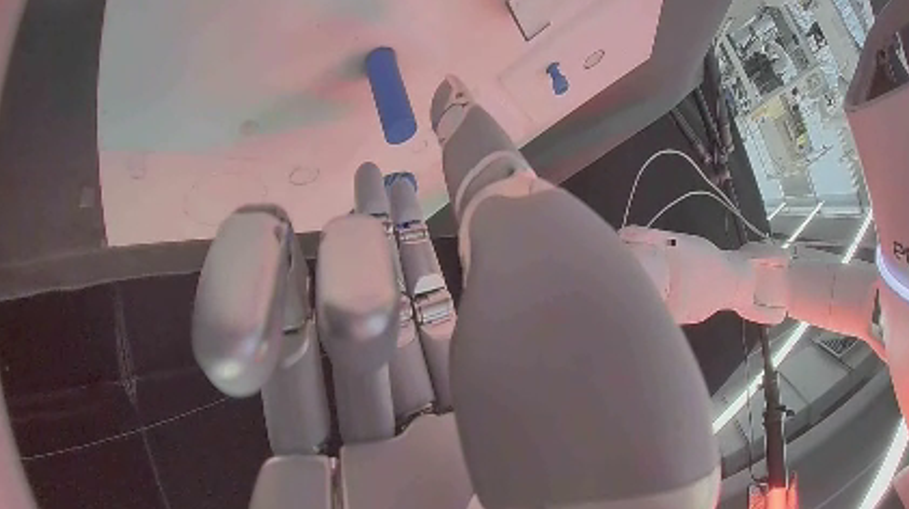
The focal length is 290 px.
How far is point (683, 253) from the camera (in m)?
0.349
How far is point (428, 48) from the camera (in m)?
0.158
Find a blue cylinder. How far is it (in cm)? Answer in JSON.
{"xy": [383, 74], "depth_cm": 13.0}
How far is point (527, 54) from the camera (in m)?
0.205
